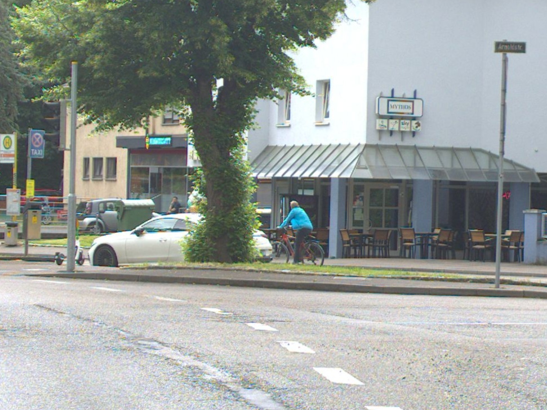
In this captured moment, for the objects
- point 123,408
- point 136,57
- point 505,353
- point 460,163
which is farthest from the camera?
point 460,163

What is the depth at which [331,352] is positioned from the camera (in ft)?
61.4

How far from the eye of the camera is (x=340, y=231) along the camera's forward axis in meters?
59.3

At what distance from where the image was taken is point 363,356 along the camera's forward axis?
18404 mm

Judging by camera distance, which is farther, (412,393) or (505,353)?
(505,353)

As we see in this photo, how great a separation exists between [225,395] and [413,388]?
172cm

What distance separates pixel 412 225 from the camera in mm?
60957

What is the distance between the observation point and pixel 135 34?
124 ft

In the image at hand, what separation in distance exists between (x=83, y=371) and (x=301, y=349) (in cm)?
349

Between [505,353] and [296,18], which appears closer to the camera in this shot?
[505,353]

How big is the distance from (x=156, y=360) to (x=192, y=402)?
364cm

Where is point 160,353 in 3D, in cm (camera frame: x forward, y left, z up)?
(1799, 105, -138)

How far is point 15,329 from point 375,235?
37533mm

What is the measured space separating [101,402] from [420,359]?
5182mm

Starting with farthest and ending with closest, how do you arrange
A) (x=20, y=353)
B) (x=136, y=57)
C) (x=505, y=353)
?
(x=136, y=57), (x=505, y=353), (x=20, y=353)

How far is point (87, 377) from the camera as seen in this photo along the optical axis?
51.3 ft

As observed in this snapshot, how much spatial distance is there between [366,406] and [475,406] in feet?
2.93

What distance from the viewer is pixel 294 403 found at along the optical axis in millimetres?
13972

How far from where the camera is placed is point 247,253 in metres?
38.9

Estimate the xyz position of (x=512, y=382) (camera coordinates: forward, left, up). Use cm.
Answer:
(1612, -201, -148)

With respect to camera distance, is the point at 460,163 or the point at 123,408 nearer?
the point at 123,408

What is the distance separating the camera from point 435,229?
57156mm

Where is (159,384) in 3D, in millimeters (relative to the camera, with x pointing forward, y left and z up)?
(15268, 903, -1406)
